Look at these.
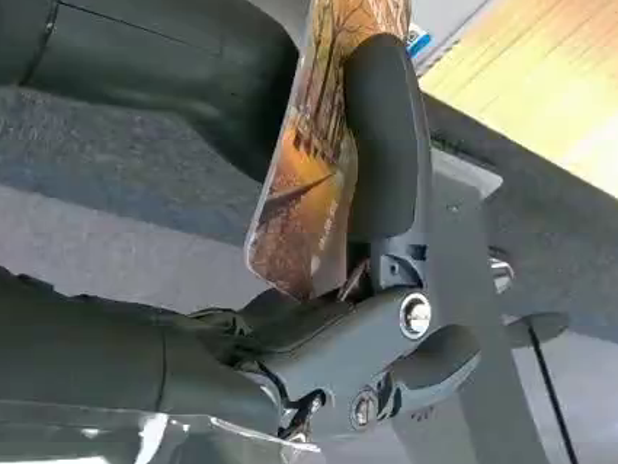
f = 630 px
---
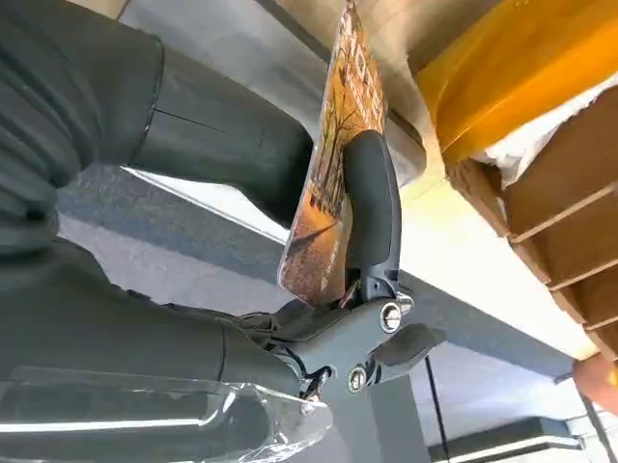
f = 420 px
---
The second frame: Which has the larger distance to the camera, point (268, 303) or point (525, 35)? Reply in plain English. As for point (268, 303) and point (525, 35), the farther away is point (268, 303).
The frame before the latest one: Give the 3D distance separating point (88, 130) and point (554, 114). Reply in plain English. Straight-line distance, point (88, 130) to point (554, 114): 3.8 feet.
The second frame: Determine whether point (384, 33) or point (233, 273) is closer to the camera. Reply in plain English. Point (384, 33) and point (233, 273) differ in depth, and the closer of them is point (384, 33).
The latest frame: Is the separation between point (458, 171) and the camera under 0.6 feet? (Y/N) Y
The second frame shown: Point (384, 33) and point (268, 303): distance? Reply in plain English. Point (268, 303) lies at a distance from point (384, 33) of about 5.8 feet.
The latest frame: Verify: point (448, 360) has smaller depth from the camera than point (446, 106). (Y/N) N
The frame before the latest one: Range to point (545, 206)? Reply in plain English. The depth of point (545, 206) is 5.4 feet.
